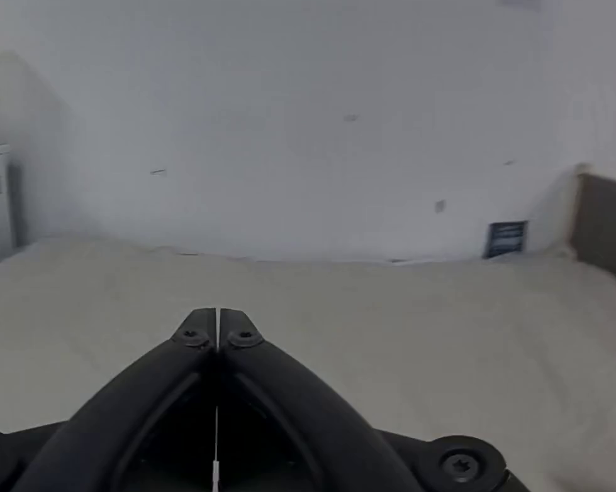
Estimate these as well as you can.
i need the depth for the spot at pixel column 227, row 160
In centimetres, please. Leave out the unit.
112.7
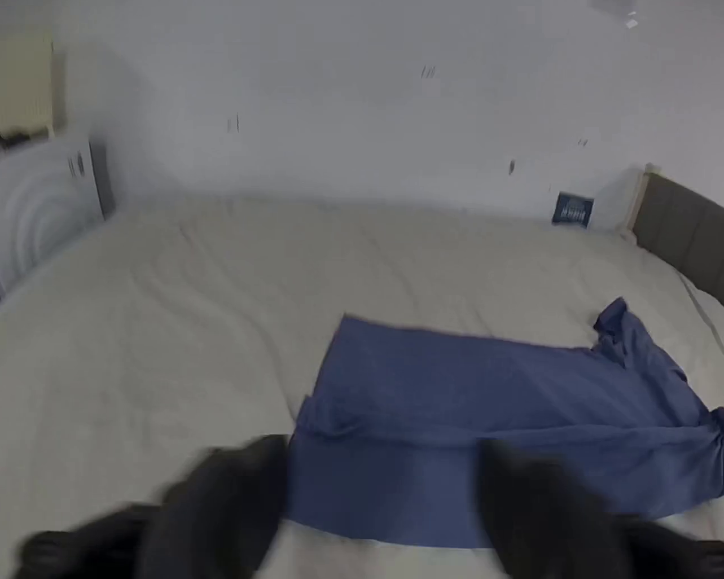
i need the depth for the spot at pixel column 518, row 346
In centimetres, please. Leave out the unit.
46.0
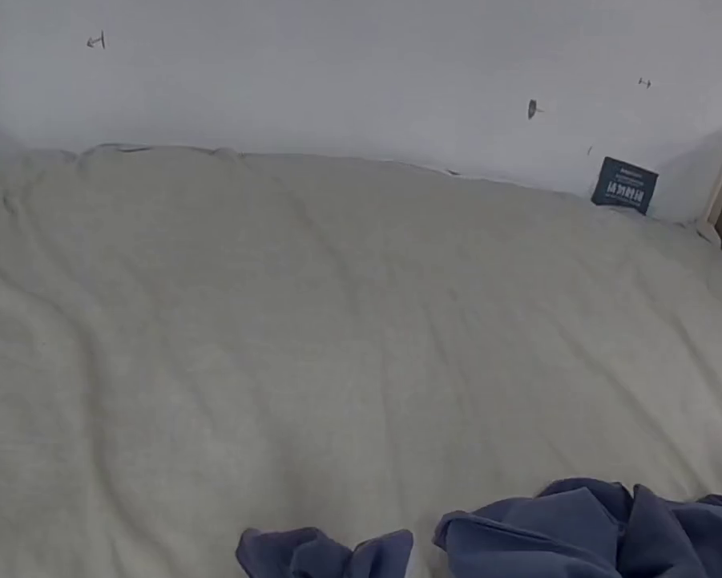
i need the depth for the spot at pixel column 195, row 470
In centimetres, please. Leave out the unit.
25.1
